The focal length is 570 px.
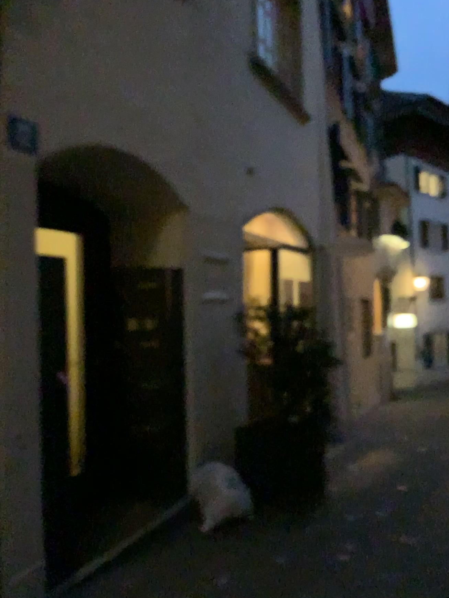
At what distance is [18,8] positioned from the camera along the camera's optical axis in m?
2.60

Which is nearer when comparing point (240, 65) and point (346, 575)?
point (346, 575)

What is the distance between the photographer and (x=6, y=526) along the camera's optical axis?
2513 mm

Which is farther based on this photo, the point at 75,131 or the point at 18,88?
the point at 75,131

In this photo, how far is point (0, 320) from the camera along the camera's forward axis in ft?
8.21

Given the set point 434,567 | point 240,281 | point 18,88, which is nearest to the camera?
point 18,88

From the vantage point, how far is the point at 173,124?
3.89 metres

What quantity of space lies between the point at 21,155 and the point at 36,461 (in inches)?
56.0

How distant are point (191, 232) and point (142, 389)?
121 cm

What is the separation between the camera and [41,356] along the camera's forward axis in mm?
2700

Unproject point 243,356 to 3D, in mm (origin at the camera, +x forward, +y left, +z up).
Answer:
(4684, -155, -473)

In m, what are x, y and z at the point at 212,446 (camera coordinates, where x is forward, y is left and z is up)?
(4.41, 0.09, -1.15)

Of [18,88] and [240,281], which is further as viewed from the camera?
[240,281]

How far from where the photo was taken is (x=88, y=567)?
9.94 ft

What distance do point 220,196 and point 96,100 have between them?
5.38ft

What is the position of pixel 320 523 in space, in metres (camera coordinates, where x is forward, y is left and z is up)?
(3.91, -0.66, -1.54)

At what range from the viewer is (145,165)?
363cm

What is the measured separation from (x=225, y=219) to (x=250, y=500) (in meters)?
2.18

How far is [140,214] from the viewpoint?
4268 mm

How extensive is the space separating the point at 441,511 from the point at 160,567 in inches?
91.2

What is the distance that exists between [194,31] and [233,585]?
3.67 metres

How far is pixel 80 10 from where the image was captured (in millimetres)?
2981

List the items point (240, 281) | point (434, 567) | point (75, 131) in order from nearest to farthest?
point (75, 131) → point (434, 567) → point (240, 281)
